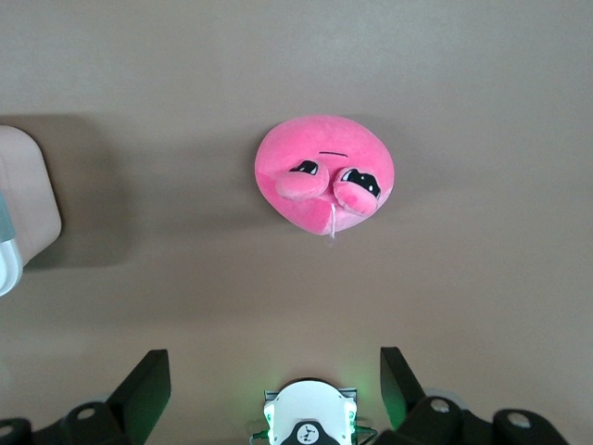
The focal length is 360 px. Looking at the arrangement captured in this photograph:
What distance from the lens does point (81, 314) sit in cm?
66.2

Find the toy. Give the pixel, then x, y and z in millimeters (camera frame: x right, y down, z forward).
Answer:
[324, 176], at (28, -51, 387)

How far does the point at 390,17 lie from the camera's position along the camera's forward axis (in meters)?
0.475

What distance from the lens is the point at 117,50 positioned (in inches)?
19.55

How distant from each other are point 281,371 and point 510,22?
0.680m

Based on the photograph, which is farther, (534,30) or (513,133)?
(513,133)

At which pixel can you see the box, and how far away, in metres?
[22,209], 0.467 metres

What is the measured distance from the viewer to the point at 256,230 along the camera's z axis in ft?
1.943

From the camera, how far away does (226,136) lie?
21.15 inches

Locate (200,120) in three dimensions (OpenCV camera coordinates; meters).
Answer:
(-0.146, -0.153, 0.530)

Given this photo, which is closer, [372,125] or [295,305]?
[372,125]

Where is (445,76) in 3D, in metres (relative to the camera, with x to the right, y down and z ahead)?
(0.205, -0.207, 0.500)

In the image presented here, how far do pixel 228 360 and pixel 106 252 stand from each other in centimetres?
30.1

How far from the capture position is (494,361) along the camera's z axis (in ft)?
2.232

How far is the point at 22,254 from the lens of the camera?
0.463 m

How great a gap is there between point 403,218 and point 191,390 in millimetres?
542

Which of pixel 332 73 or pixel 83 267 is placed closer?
pixel 332 73

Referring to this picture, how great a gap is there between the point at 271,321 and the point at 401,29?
1.681 feet

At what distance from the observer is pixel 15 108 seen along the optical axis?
527 mm
